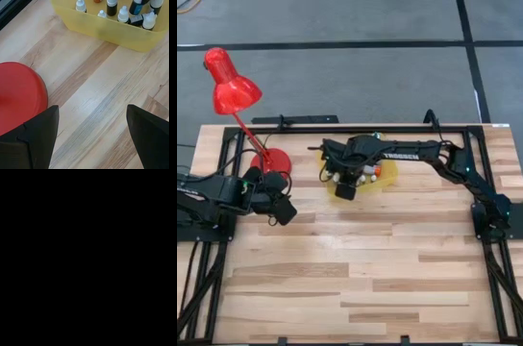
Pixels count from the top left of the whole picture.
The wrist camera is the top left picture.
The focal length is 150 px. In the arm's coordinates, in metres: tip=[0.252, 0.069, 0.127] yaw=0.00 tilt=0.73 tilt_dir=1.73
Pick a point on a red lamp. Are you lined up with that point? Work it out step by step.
Red lamp: at (6, 101)
Where the gripper would land if it went straight down: (98, 129)
Gap right in the picture ≈ -0.147 m
Gap up in the picture ≈ 0.045 m
Picture right, in the arm's axes = (cos(yaw), sin(yaw)) = (cos(0.00), sin(0.00)) = (1.000, 0.000)
Picture up, in the arm's axes = (-sin(yaw), cos(yaw)) = (0.000, 1.000)
Move = gap right * picture right + gap up * picture up = -0.147 * (1.000, 0.000) + 0.045 * (0.000, 1.000) = (-0.147, 0.045) m
Goal = tip + move = (0.252, 0.069) + (-0.147, 0.045) = (0.105, 0.114) m
Distance to move = sqrt((-0.147)^2 + 0.045^2) = 0.154 m
Lined up (within 0.02 m)? 0.154 >= 0.02, so no
